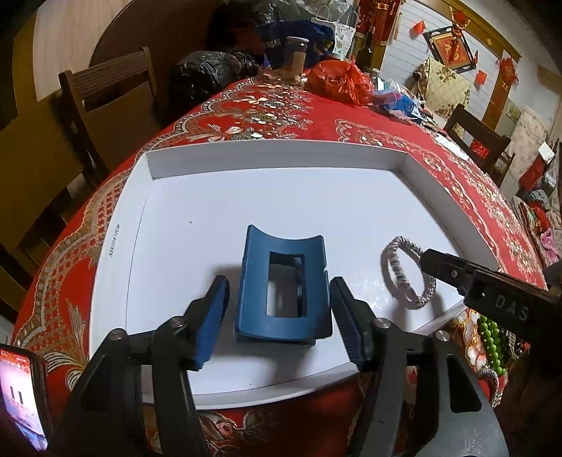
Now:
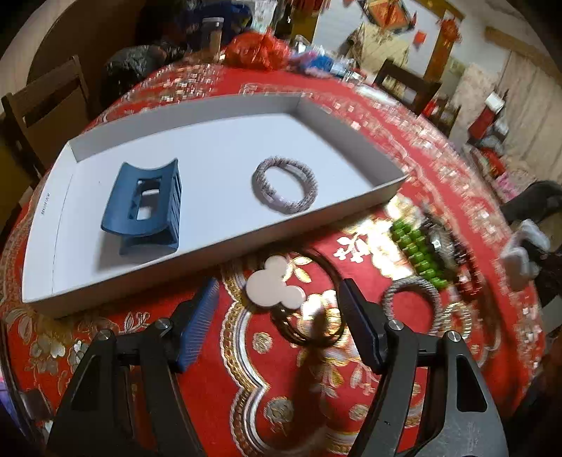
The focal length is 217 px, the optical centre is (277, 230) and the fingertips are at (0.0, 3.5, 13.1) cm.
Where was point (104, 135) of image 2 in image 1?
[194, 155]
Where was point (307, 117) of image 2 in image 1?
[412, 178]
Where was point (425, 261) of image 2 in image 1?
[496, 352]
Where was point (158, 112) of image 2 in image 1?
[259, 143]
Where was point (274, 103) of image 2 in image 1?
[381, 158]
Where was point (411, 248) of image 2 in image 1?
[489, 341]
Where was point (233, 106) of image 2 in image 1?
[341, 154]
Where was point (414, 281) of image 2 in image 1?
[487, 371]
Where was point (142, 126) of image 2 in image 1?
[241, 156]
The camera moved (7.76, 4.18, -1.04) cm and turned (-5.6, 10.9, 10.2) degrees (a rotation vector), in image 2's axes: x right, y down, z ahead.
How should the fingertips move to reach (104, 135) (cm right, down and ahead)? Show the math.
Match in image 1: (194, 155)
Lens distortion: too large to triangulate
Estimated depth ≈ 18.3 cm
Right of the camera ≈ -21.2 cm
Down from the camera ≈ -11.6 cm
From the fingertips = (right, down, depth) - fingertips = (-21.2, -11.6, 18.3) - (0.0, 3.5, 13.1) = (-21.2, -15.1, 5.2) cm
Would closing now pinch that exact spot? no
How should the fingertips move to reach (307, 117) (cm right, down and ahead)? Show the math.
Match in image 1: (412, 178)
Lens distortion: too large to triangulate
Estimated depth ≈ 28.9 cm
Right of the camera ≈ 4.4 cm
Down from the camera ≈ -16.8 cm
From the fingertips = (right, down, depth) - fingertips = (4.4, -16.8, 28.9) - (0.0, 3.5, 13.1) = (4.4, -20.3, 15.8) cm
Would closing now pinch that exact spot? no
